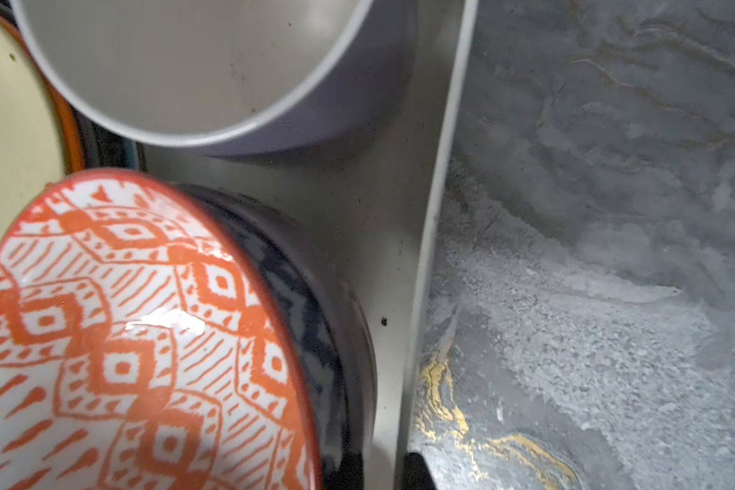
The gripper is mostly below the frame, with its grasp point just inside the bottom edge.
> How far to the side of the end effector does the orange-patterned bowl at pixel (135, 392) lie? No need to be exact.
Roughly 8 cm to the left for the orange-patterned bowl at pixel (135, 392).
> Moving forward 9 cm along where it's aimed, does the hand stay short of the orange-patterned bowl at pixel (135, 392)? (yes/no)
no
